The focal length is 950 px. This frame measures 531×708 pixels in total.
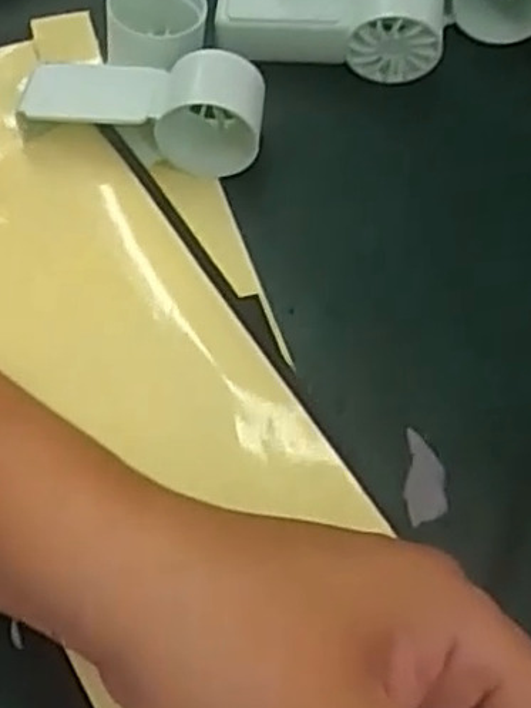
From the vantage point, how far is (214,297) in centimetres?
33.6

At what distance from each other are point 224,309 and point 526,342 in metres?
0.113

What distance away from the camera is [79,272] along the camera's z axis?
34.8 cm

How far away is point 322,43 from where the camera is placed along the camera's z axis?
1.244ft

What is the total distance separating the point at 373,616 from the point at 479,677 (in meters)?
0.031

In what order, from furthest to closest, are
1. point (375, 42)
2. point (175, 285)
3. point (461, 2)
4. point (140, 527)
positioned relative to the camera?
point (461, 2) → point (375, 42) → point (175, 285) → point (140, 527)

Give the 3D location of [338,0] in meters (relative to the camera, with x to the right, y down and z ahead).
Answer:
(0.030, -0.143, 0.374)

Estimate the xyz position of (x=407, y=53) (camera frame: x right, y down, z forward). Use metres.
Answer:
(0.058, -0.122, 0.380)

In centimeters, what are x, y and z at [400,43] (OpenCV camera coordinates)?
(5.5, -12.5, 37.5)

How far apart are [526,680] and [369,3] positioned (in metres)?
0.257

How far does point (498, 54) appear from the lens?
40.6 centimetres

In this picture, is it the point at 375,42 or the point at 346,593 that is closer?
the point at 346,593

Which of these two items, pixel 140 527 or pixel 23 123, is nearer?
pixel 140 527

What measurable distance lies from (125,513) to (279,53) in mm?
227

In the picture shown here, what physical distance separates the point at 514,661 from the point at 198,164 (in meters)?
0.216

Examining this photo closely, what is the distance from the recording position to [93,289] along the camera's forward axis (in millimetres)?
347

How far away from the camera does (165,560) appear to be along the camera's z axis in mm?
222

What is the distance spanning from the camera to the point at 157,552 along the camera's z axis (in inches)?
8.80

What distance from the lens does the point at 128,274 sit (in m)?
0.345

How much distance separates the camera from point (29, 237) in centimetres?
35.3

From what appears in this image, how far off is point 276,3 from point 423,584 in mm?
248

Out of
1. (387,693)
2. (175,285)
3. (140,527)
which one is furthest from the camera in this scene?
(175,285)
